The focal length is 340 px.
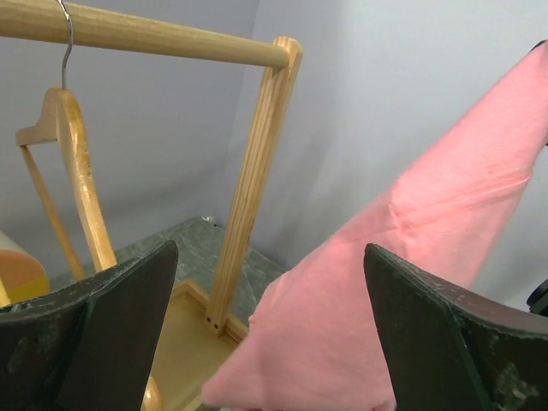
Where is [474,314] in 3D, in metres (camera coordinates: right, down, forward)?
(0.046, 0.025, 0.076)

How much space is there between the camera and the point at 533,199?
641mm

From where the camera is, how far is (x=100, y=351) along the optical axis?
86 millimetres

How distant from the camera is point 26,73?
20.19 inches

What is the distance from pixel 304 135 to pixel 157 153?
36.9 centimetres

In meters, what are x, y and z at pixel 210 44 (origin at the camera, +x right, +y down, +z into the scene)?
(-0.063, -0.163, 0.332)

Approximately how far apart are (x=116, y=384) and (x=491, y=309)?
10.2 cm

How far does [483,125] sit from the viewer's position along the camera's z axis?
0.595ft

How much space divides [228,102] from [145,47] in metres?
0.663

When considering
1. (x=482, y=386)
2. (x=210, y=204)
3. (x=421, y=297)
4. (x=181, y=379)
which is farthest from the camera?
(x=210, y=204)

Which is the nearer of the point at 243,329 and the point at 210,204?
the point at 243,329

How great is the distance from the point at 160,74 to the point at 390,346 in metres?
0.734

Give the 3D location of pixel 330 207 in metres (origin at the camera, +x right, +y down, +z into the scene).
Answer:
(0.149, 0.000, 0.881)

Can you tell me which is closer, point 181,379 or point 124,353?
point 124,353

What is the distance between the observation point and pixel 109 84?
0.628 metres

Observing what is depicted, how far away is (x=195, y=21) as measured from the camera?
710 mm

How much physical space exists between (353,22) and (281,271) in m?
0.647

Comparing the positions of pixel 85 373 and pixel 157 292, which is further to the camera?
pixel 157 292

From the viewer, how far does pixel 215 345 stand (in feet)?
2.251

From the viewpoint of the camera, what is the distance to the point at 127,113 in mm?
691

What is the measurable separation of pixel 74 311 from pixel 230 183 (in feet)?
3.202

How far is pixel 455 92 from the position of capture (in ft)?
2.165

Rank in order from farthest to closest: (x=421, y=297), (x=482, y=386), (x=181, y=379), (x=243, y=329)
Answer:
(x=243, y=329)
(x=181, y=379)
(x=421, y=297)
(x=482, y=386)
